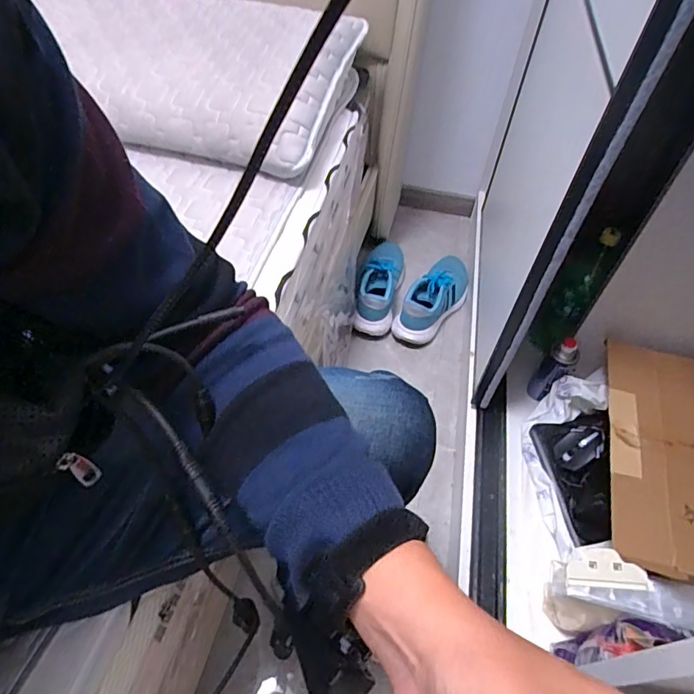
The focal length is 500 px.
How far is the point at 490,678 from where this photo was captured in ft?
0.695

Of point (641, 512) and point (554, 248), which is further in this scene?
point (641, 512)

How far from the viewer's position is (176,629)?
475 mm

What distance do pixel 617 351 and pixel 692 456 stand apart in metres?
0.207

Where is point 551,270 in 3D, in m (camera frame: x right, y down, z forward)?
(0.276, -0.103, 0.680)

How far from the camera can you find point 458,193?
1.564 meters

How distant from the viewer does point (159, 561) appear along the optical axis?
15.74 inches

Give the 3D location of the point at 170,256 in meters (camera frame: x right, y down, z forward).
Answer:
(-0.110, -0.056, 0.314)

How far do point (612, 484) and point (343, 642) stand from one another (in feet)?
2.156

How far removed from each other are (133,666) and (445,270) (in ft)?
3.527

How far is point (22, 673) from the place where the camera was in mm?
399

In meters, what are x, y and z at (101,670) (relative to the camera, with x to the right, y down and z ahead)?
(-0.200, 0.263, 0.410)

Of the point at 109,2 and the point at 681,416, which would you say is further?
the point at 109,2

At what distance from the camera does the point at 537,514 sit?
0.855 meters

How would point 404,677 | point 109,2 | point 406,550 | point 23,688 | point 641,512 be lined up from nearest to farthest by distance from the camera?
point 404,677
point 406,550
point 23,688
point 641,512
point 109,2

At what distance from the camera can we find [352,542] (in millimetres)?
278

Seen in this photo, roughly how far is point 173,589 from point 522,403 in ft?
2.409

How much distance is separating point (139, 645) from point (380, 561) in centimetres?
29.6

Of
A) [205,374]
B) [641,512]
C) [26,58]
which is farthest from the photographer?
[641,512]

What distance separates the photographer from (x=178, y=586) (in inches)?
18.61

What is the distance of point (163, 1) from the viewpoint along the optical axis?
3.260 feet

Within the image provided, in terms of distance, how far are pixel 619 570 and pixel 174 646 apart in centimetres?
56.6

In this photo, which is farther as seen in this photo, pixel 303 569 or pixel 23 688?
pixel 23 688
